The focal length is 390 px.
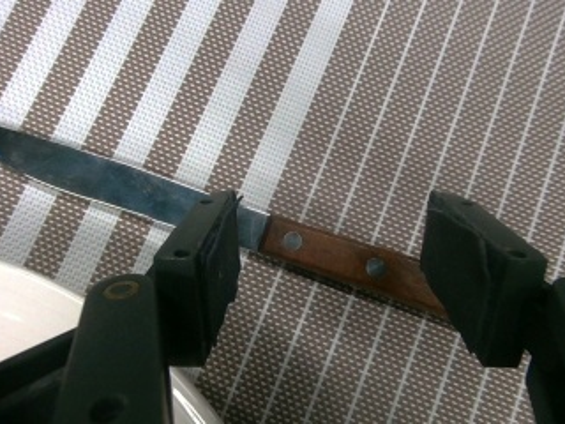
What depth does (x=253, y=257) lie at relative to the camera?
0.427ft

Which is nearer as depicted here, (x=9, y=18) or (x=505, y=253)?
(x=505, y=253)

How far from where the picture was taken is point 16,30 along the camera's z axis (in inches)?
5.55

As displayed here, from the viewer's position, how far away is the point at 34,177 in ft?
0.430

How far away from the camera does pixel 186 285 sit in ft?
0.230

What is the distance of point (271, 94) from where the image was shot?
0.450 feet

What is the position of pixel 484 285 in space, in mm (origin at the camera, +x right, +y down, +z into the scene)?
(39, 14, 72)

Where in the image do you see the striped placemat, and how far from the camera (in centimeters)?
(458,106), 13.6 centimeters

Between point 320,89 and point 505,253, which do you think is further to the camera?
point 320,89

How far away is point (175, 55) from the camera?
13.9 cm

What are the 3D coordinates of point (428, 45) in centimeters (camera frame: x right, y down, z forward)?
(5.4, -6.2, 13.9)

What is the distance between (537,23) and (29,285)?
0.614 feet

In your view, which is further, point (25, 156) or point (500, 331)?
point (25, 156)

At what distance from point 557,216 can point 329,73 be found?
0.096 metres

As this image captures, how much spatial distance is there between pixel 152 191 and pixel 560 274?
0.470 feet

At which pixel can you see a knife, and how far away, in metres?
(150, 191), 0.130 metres

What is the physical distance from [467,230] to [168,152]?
3.90 inches

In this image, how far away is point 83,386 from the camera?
49mm

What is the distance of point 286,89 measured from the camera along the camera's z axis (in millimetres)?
137
